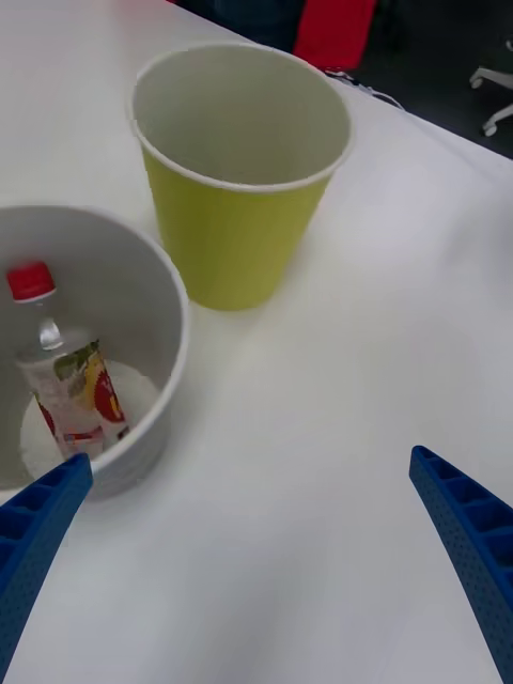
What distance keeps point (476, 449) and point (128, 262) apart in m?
0.448

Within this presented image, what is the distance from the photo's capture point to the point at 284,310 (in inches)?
22.14

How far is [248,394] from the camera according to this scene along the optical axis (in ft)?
1.654

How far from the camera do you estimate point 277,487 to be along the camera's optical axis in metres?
0.460

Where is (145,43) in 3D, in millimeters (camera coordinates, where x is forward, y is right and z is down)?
(765, -201, -553)

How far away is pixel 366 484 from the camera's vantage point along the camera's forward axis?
47.1cm

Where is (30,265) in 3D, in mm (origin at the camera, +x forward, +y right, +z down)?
(333, -179, -63)

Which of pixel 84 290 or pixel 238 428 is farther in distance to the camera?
pixel 238 428

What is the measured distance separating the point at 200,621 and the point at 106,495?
0.499 ft

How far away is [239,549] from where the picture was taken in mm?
429

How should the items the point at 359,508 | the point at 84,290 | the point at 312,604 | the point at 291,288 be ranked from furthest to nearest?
the point at 291,288
the point at 359,508
the point at 312,604
the point at 84,290

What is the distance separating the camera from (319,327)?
0.556m

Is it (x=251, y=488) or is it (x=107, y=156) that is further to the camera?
(x=107, y=156)

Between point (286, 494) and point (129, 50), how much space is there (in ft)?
2.609

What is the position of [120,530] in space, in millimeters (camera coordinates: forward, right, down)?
(425, -137, 190)

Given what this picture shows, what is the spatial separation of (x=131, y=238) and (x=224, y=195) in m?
0.087

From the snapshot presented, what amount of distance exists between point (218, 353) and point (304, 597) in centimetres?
28.1

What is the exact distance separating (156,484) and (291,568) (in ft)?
0.537

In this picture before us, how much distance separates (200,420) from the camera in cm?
48.4

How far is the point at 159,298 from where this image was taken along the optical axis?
327mm

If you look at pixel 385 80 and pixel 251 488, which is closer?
pixel 251 488

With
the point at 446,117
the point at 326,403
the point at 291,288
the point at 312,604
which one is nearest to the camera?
the point at 312,604

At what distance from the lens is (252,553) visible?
0.429m
